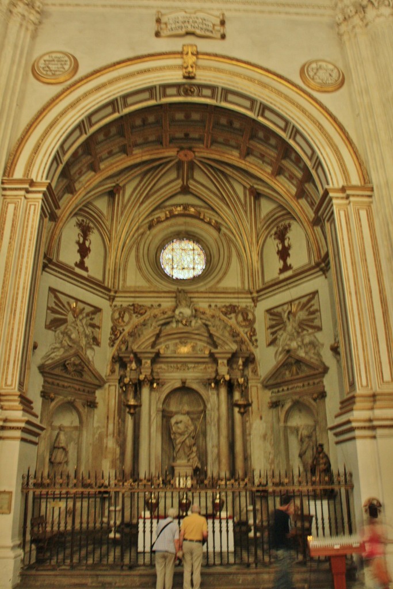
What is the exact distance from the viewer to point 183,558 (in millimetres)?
8180

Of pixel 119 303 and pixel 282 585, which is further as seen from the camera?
pixel 119 303

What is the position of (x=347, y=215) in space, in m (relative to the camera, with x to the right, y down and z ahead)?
(3.38, -1.75, 11.48)

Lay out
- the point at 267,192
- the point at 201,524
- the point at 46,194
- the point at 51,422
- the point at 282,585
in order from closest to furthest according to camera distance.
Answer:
the point at 282,585
the point at 201,524
the point at 46,194
the point at 51,422
the point at 267,192

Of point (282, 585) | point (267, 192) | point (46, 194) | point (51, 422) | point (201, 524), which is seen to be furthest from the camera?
point (267, 192)

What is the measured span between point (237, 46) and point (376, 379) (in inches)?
364

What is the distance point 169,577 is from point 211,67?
1160 centimetres

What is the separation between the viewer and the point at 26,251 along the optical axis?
1085cm

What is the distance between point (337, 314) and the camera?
1142 cm

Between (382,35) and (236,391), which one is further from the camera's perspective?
(236,391)

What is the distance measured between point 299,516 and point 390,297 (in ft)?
16.5

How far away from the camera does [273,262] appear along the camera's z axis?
55.8 feet

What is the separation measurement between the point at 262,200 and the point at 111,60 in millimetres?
6825

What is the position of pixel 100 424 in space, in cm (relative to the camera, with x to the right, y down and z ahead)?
(-288, 390, 1538)

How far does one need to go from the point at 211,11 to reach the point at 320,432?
38.4 feet

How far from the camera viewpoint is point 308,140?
1253cm

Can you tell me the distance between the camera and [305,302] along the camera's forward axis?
15352mm

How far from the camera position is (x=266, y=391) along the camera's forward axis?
52.3ft

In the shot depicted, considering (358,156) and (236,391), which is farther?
(236,391)

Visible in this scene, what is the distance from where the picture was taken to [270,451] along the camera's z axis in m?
15.3

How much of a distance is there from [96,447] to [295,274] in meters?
7.91

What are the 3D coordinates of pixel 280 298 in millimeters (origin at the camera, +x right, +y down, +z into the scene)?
(2675, 137, 16359)

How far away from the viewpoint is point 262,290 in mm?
16922
